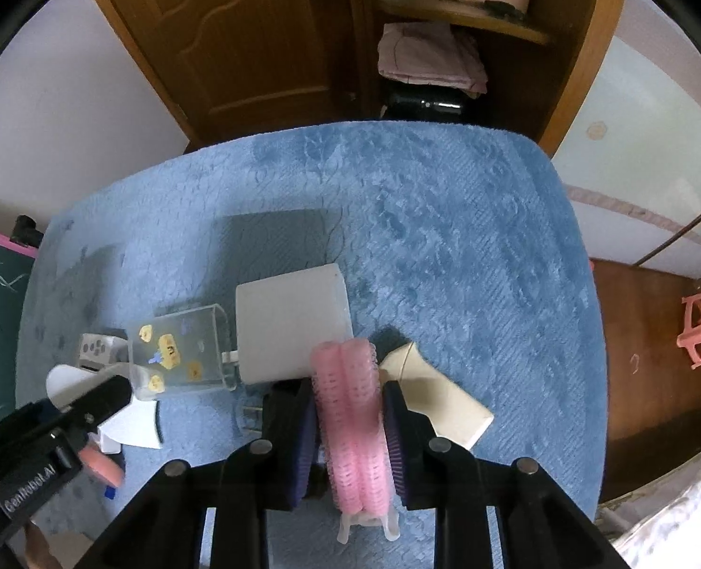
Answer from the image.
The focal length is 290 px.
the spot at pixel (311, 85) range from camera	37.5 inches
closer to camera (the spot at pixel (341, 381) vs the spot at pixel (490, 221))	the spot at pixel (341, 381)
the spot at pixel (272, 196) distance from lens	7.7 inches
the spot at pixel (256, 181) depth (from camera)	8.0 inches
depth to the spot at pixel (406, 251)	6.7 inches
the spot at pixel (527, 187) camera depth	7.0 inches
